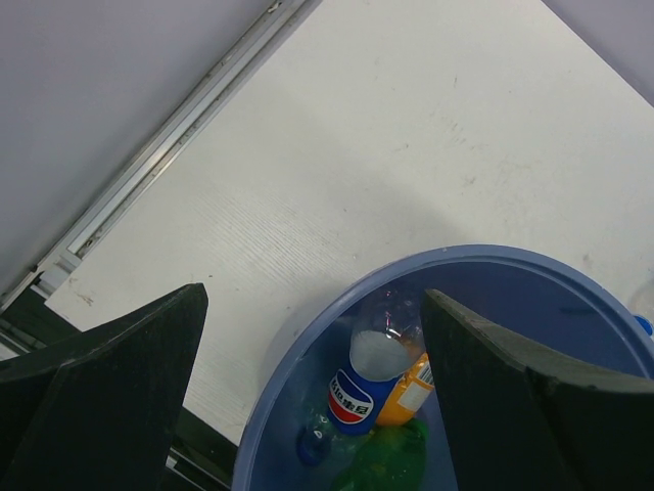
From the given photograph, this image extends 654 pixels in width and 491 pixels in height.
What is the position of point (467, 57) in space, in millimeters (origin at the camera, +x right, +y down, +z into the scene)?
(187, -252, 523)

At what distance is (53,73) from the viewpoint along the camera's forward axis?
29.3 cm

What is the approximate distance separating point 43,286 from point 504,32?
0.64 metres

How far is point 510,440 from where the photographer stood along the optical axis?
80 millimetres

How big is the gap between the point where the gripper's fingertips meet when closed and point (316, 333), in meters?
0.04

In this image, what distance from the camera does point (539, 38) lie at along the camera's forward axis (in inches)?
21.53

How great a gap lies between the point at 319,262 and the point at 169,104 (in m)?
0.25

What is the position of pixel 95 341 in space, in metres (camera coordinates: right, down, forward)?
(-0.052, 0.020, 0.090)

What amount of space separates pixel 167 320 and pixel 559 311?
0.22m

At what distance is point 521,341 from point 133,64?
0.40 m

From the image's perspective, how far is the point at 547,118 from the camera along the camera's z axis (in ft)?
1.76

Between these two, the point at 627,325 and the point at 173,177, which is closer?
the point at 627,325

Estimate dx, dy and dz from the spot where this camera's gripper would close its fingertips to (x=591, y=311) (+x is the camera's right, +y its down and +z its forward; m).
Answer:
(0.154, 0.017, 0.073)

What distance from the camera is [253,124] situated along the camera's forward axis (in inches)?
18.12

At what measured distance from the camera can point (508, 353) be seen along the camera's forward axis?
8.6cm

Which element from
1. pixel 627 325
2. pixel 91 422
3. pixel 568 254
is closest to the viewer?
pixel 91 422

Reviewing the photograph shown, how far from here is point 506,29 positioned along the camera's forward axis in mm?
538

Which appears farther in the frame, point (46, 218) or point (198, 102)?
point (198, 102)

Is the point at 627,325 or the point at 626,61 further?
the point at 626,61

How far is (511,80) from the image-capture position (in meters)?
0.53

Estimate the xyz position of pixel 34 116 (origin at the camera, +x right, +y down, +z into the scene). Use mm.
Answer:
(-222, -102, 304)

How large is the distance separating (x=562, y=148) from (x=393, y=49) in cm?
26.4

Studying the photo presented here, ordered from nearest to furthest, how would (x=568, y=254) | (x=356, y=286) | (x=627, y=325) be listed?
(x=356, y=286), (x=627, y=325), (x=568, y=254)

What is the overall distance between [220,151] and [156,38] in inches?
4.91

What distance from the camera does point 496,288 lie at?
0.25 meters

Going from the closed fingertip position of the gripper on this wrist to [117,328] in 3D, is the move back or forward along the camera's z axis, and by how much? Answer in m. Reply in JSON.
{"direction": "back", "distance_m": 0.051}

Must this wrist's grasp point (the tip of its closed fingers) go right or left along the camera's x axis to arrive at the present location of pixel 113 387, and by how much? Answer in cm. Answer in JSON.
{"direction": "left", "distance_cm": 4.1}
